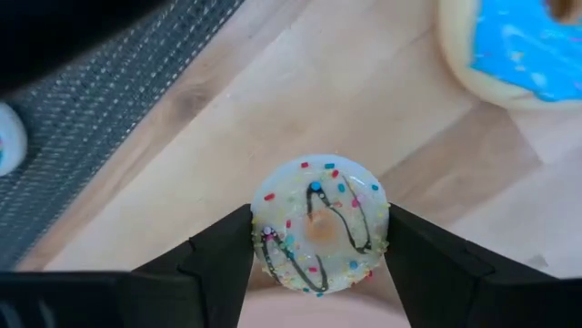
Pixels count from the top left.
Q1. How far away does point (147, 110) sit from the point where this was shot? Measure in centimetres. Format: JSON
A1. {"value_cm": 16.0}

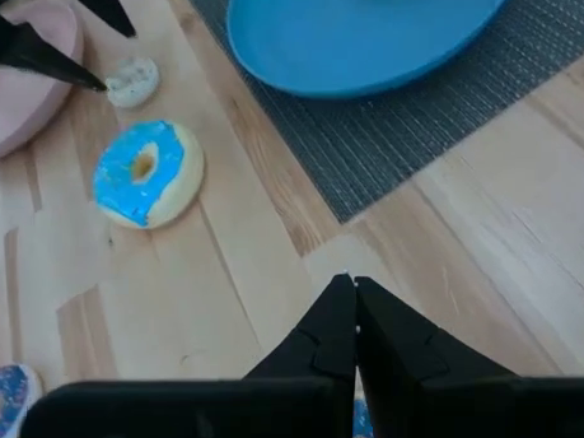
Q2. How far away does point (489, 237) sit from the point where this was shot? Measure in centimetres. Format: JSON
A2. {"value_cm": 20.5}

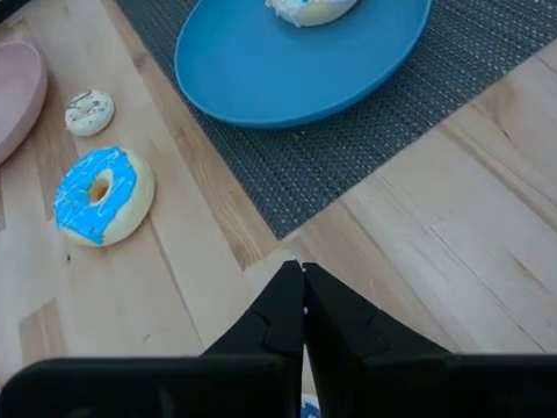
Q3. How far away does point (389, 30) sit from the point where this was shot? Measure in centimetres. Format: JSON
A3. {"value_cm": 28.0}

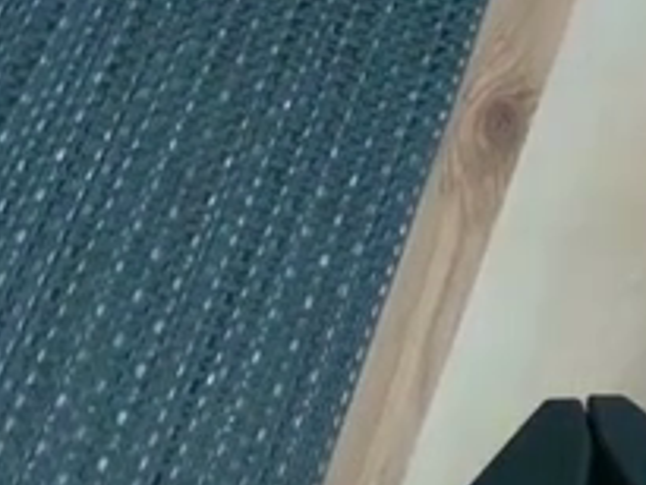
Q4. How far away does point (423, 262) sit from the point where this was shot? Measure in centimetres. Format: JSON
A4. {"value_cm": 23.8}

